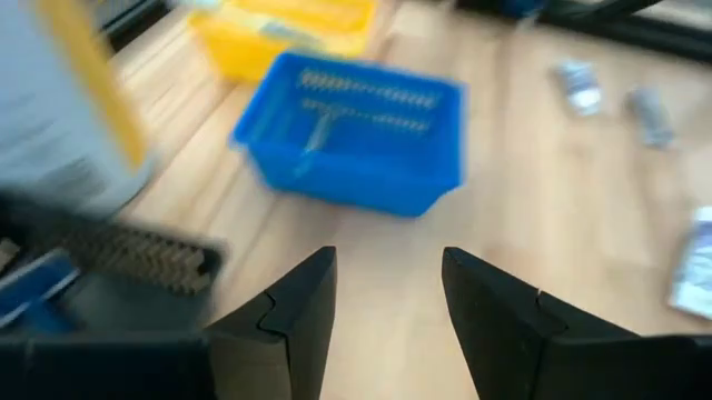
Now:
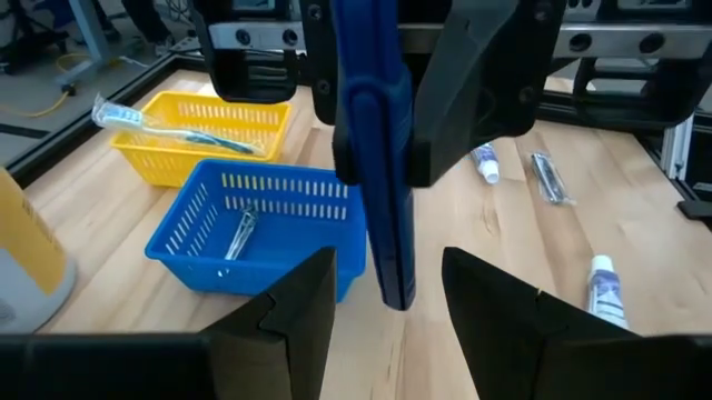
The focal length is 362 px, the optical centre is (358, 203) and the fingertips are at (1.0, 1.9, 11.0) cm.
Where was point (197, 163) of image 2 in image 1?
[277, 56]
